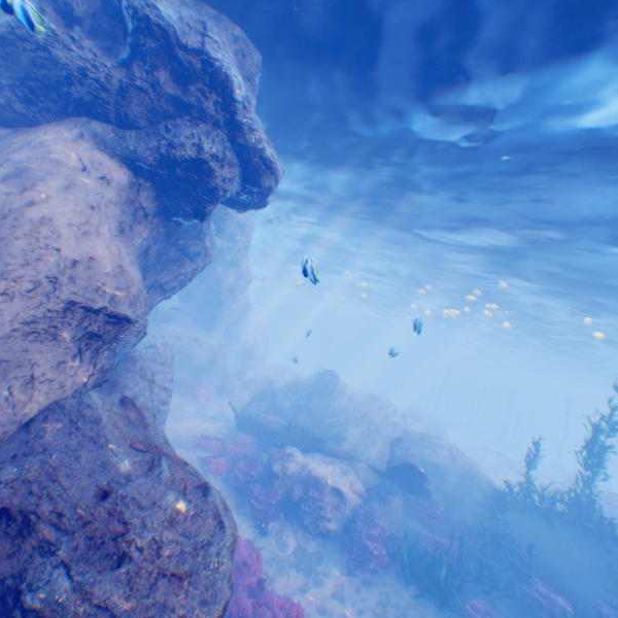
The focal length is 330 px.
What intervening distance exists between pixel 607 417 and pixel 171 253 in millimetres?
17723

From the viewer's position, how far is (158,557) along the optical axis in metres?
4.48

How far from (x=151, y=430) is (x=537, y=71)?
1105 centimetres

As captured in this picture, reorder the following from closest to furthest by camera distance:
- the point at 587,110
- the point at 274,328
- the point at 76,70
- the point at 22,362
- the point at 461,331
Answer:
1. the point at 22,362
2. the point at 76,70
3. the point at 587,110
4. the point at 461,331
5. the point at 274,328

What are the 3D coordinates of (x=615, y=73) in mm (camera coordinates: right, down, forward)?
(6191, -4754, 6625)

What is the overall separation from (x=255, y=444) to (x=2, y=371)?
13563 millimetres

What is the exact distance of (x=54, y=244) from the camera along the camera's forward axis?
238 inches

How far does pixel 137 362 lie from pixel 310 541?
30.8ft

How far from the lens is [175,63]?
714 centimetres

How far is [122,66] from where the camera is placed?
7264 mm

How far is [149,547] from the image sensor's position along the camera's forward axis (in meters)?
4.51

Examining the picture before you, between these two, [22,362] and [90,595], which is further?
[22,362]

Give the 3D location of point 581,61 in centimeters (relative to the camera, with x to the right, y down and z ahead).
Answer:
(549, -499, 662)

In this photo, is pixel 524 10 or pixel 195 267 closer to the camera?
pixel 524 10

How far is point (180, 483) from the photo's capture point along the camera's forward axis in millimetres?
5332

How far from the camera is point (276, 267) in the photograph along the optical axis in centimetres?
4226

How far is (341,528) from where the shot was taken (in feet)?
41.7

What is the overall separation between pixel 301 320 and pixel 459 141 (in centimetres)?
5734

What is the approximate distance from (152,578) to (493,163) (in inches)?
503

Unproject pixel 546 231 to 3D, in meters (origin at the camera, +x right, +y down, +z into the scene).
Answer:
(9.48, -3.10, 13.07)

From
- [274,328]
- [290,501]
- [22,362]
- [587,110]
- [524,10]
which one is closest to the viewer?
[22,362]

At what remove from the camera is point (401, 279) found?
91.0ft

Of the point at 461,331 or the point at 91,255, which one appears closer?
the point at 91,255
